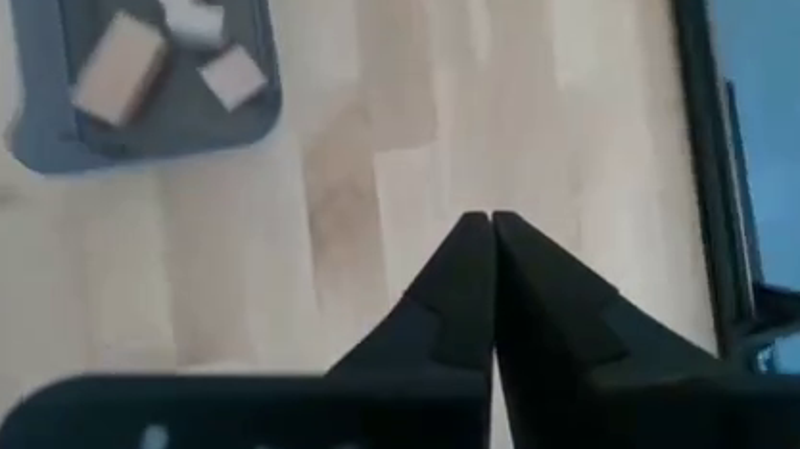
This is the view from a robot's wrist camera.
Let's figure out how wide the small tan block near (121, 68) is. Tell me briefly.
The small tan block near (121, 68) is roughly 1.4 inches across.

